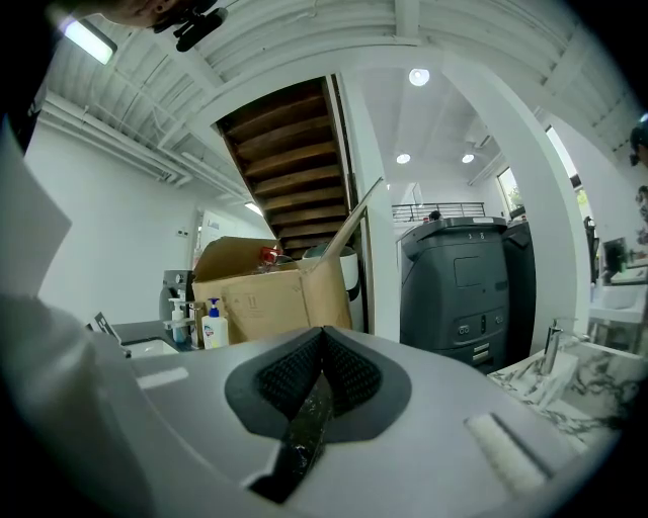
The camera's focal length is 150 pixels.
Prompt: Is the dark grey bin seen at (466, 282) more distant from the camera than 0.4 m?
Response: yes

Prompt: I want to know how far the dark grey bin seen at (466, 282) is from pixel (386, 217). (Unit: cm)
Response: 46.0

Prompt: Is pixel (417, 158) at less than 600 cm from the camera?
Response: yes

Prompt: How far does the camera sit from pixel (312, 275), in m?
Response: 0.359

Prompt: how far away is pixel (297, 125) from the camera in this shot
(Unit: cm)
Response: 128.6

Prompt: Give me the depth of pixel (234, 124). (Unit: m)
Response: 1.241

